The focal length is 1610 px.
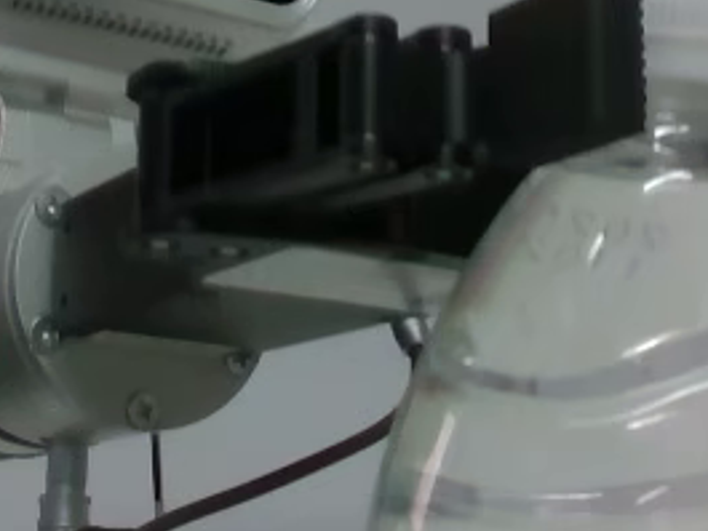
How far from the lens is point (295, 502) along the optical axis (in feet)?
2.601

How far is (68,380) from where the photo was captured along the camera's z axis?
30.9cm

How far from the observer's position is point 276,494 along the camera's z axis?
0.790 metres

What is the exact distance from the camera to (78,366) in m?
0.308

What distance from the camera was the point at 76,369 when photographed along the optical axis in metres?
0.308

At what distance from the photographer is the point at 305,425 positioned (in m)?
0.786

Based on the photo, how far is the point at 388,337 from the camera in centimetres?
78.6

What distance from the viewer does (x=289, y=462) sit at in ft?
2.584

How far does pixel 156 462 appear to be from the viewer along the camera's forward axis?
77.6 cm
